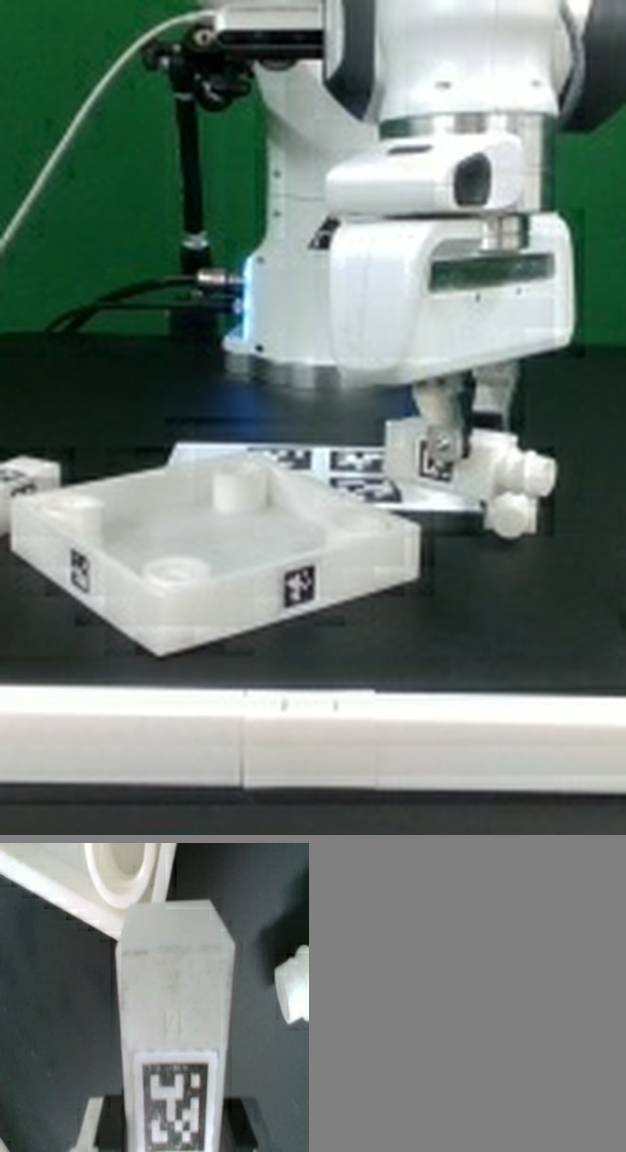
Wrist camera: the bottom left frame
From where this photo was taken, how far away is the panel located at (76, 905) in cm? Format: JSON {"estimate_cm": 12.2}
In this picture, how far from the camera is the round socket located at (121, 864) in cm? Format: JSON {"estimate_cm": 13.3}
Can you tell me whether the point at (47, 886) or the point at (101, 1017) is closer to the camera? Format: JSON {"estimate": "point at (47, 886)"}
Q: distance between the round socket located at (121, 864) and the panel located at (76, 905) in cm? Format: JSON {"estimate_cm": 3.1}
Identify the one closer to the camera: the point at (53, 1124) or the point at (255, 898). Format: JSON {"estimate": "point at (255, 898)"}
Camera-to-point at (298, 988) range in cm? Format: JSON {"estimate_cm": 12.0}
Estimate the distance from the camera to the point at (61, 1127). (Unit: cm) Format: JSON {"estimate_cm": 19.3}
What distance separates the point at (253, 964) from the camera in cm? Format: JSON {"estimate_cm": 14.4}
